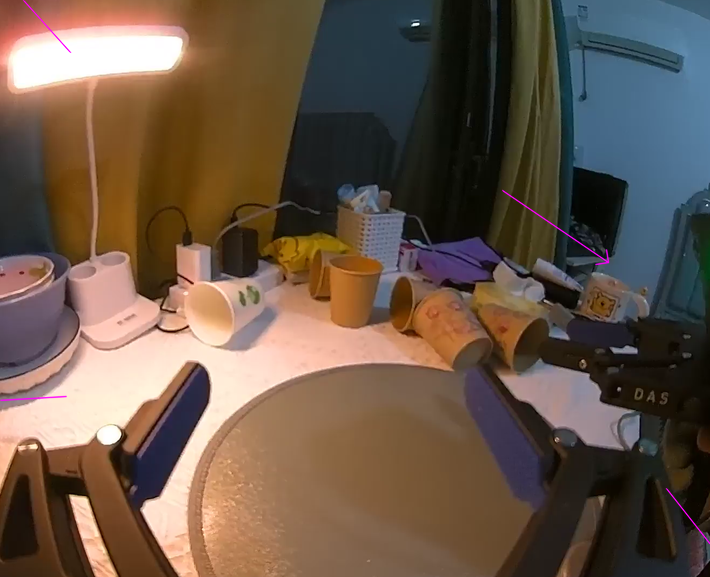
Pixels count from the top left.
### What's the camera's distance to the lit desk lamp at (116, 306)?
321 millimeters

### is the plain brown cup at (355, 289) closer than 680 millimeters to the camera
Yes

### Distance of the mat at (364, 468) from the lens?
219 millimeters

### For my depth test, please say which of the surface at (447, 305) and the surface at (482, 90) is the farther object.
The surface at (482, 90)

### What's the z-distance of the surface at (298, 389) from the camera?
296 millimeters

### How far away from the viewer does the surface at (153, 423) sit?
76 millimeters

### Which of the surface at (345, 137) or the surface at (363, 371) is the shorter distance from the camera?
The surface at (363, 371)

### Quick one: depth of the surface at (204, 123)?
362 millimeters

